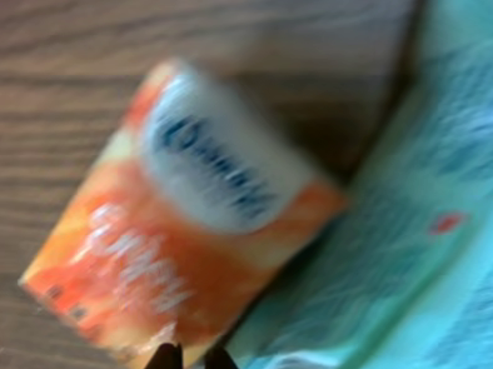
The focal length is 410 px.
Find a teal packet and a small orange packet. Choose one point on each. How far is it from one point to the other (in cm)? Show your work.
Teal packet: pixel (418, 339), depth ≈ 9.1 cm
Small orange packet: pixel (202, 203), depth ≈ 9.1 cm
Gap in the image plane ≈ 5.8 cm
Depth gap = 9.1 − 9.1 = 0.0 cm
Distance = √(gap in the image plane² + depth gap²) = √(5.8² + 0.0²) = 5.8 cm
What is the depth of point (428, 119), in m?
0.075
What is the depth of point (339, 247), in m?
0.086
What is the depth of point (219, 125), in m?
0.086
